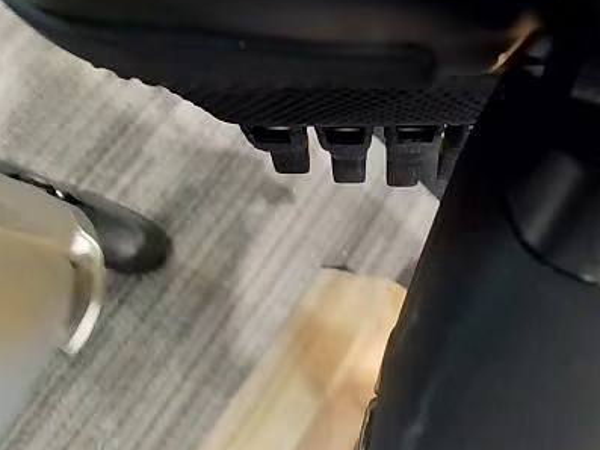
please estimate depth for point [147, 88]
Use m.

About 0.542 meters

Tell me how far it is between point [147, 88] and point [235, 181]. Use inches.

About 5.4 inches

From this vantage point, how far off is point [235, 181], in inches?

About 22.3 inches

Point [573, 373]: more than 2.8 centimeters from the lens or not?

Yep

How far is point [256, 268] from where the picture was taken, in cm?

About 57.3 centimeters

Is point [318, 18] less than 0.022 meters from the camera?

Nope

